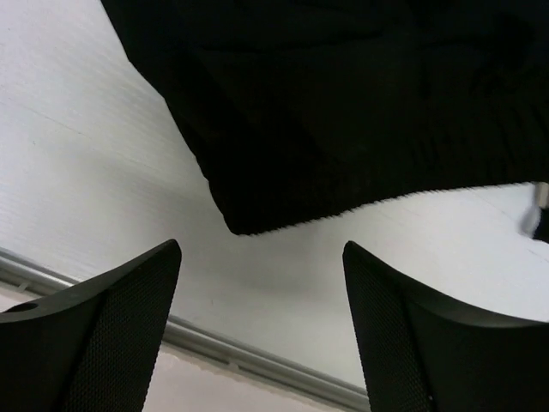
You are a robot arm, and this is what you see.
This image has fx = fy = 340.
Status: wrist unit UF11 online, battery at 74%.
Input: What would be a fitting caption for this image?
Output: Black fabric on a white surface, seen between a gripper's two open fingers.
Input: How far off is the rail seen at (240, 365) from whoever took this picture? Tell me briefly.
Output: The depth is 24 centimetres.
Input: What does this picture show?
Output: It shows a piece of black fabric lying on a white surface, with two dark gripper fingers at the bottom of the view.
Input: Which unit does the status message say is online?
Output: The unit reported online is UF11.
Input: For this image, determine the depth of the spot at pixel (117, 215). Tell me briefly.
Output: Somewhere near 17 centimetres.
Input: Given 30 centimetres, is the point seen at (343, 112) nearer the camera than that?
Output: yes
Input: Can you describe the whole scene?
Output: A black cloth item with a ribbed-looking edge lies on a pale, smooth surface. A metallic strip runs diagonally along the edge of the surface at the lower part of the view. Two dark gripper fingers reach in from the bottom left and bottom right.
